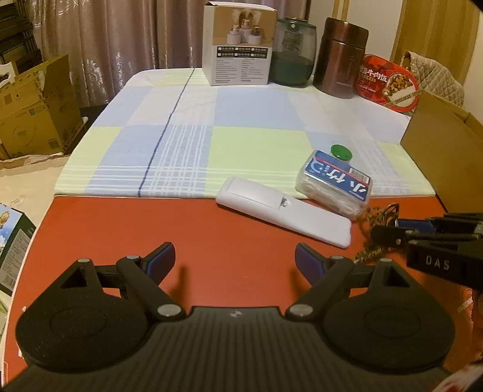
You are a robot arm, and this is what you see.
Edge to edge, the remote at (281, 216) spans 1.3 inches.
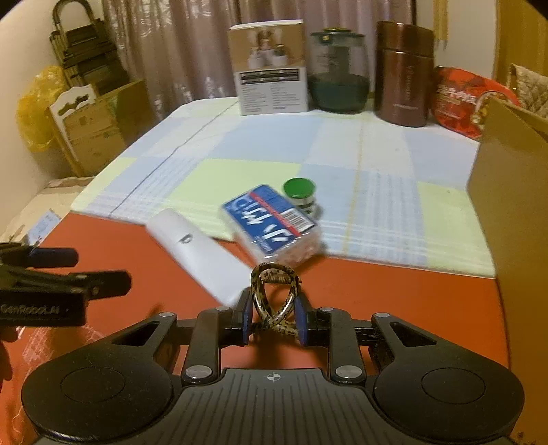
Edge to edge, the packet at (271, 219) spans 2.2 inches.
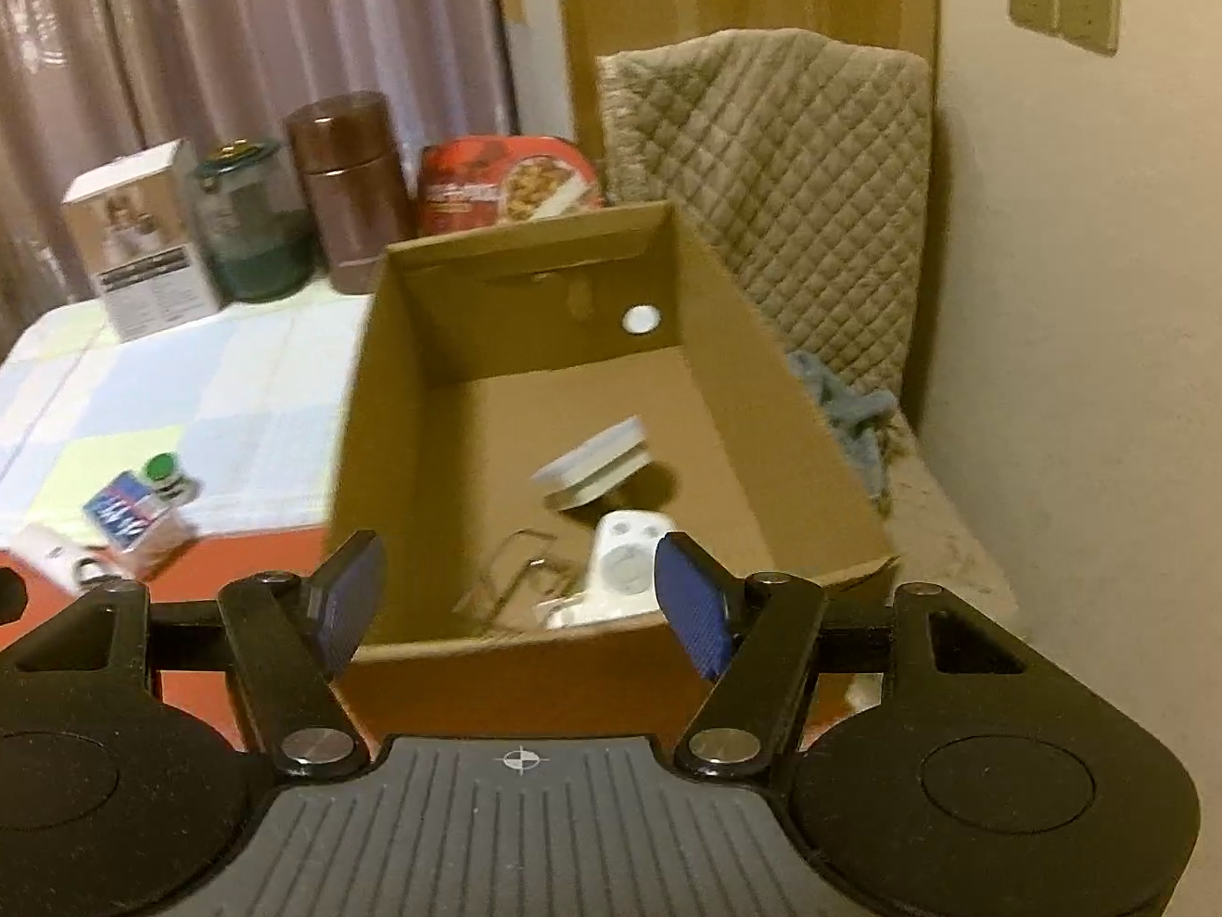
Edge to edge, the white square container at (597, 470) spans 1.3 inches.
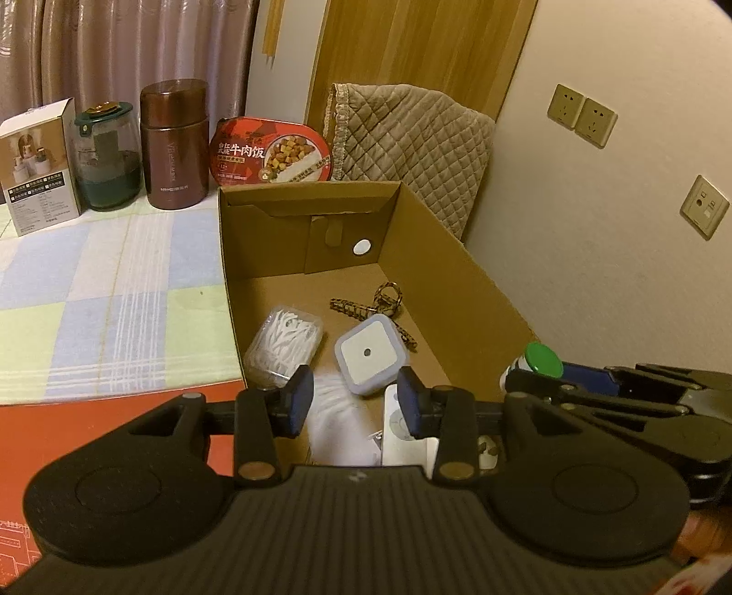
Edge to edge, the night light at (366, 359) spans 2.6 inches.
